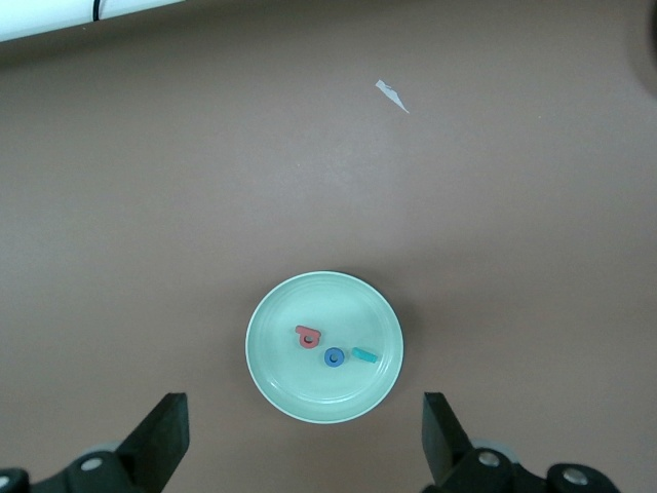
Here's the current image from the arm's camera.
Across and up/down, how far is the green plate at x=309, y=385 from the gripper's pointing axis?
0.020 meters left; 0.147 meters down
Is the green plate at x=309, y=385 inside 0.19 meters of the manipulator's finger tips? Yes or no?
no
